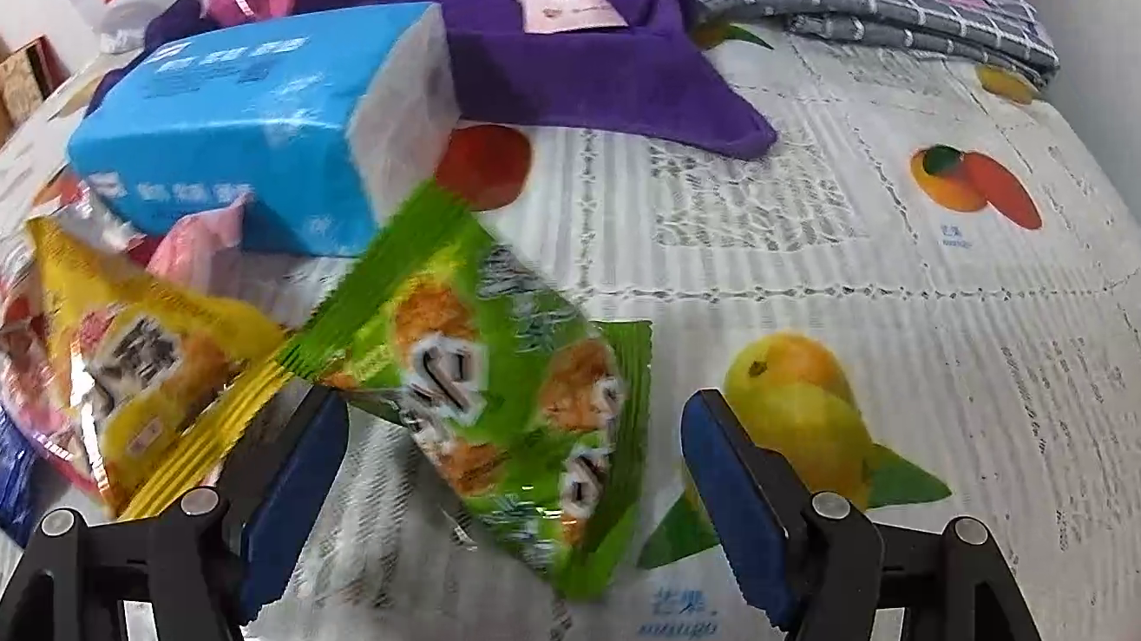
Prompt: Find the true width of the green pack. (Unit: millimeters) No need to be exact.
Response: Close to 44 mm.

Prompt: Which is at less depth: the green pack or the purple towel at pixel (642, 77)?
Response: It looks like the green pack is nearer.

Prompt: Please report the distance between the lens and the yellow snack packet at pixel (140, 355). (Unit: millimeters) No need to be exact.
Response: Roughly 100 mm from the viewpoint.

